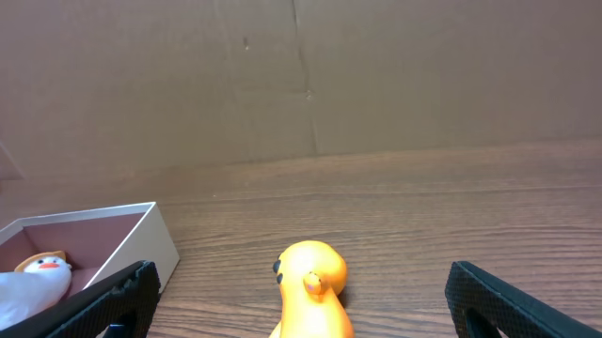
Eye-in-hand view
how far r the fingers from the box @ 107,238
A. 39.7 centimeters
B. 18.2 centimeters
A.
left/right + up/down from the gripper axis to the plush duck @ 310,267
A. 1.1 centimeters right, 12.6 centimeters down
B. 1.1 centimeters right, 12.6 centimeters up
A.
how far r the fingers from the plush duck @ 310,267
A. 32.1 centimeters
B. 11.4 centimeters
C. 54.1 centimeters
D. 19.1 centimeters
D.
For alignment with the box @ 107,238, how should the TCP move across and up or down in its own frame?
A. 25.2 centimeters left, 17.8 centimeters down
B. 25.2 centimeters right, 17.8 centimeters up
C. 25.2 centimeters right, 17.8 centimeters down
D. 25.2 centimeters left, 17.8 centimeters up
A.
